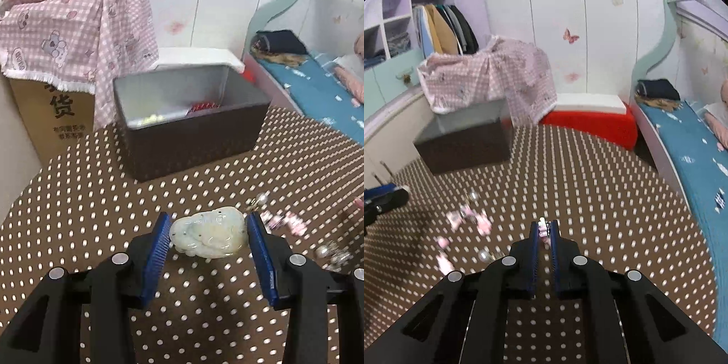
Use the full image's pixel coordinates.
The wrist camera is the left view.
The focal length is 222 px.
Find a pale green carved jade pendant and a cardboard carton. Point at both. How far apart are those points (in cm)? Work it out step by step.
Pale green carved jade pendant: at (209, 237), depth ≈ 11.6 cm
Cardboard carton: at (56, 123), depth ≈ 73.1 cm
Difference across the image ≈ 65.9 cm
Depth difference = 73.1 − 11.6 = 61.5 cm
Straight-line distance = √(difference across the image² + depth difference²) = √(65.9² + 61.5²) = 90.1 cm
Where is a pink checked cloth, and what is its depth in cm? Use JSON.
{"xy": [67, 26], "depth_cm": 45.7}
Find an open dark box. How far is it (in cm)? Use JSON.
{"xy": [190, 133], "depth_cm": 19.0}
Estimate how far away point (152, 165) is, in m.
0.20
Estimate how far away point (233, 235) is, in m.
0.12
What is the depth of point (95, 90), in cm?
57.2
